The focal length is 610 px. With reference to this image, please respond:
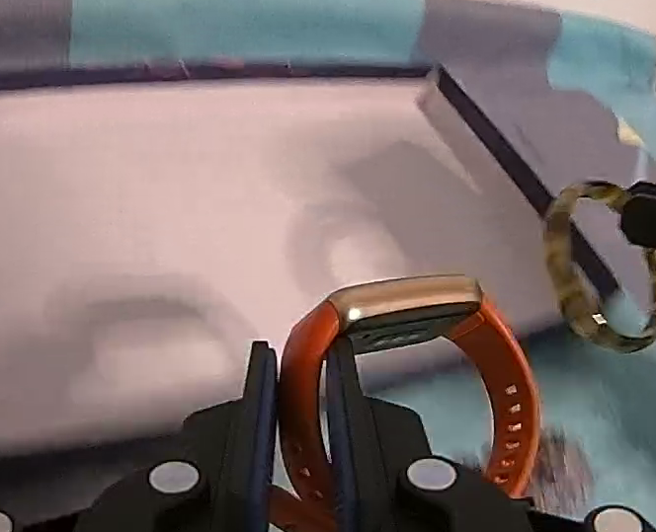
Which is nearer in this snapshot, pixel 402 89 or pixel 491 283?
pixel 491 283

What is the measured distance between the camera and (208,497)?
0.247ft

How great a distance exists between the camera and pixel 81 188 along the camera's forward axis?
25.4 cm

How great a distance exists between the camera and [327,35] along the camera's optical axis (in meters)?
0.40

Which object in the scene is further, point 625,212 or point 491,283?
point 491,283

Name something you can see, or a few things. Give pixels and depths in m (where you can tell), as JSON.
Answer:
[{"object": "open box", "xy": [134, 239], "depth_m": 0.247}, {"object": "orange watch band", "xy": [500, 397]}]

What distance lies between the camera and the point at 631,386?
0.28 metres

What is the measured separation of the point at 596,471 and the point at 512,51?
380mm

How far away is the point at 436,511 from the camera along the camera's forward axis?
70mm

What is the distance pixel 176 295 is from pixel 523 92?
34.9 centimetres

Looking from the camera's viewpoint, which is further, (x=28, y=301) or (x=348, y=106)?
(x=348, y=106)

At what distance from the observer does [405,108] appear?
376 mm

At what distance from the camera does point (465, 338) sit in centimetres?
14.6

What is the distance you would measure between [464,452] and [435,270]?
94mm

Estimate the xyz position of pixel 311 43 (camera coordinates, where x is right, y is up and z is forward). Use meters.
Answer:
(-0.010, 0.152, 0.396)

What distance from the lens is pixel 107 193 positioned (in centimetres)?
25.7

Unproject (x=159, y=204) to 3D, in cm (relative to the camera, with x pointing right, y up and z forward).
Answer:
(-7.5, 2.7, 26.3)

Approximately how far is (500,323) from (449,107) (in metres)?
0.25
